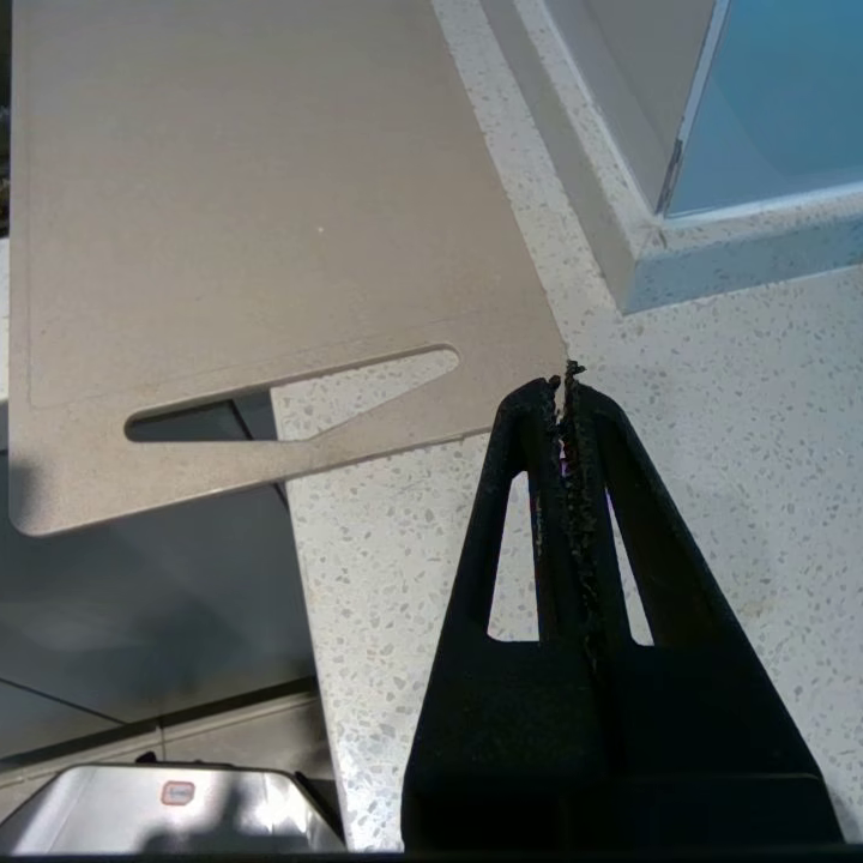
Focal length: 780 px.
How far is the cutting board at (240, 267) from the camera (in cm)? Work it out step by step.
True span ≈ 26.2 cm
Opposite edges: (11, 267), (532, 267)
Span in the image = 532 - 11 = 521 px
Depth = focal length * true span / span in the image = 780 * 26.2 / 521 = 39.2 cm
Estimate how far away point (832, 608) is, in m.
0.310
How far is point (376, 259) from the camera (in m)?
0.387
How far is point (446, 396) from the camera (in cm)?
35.2
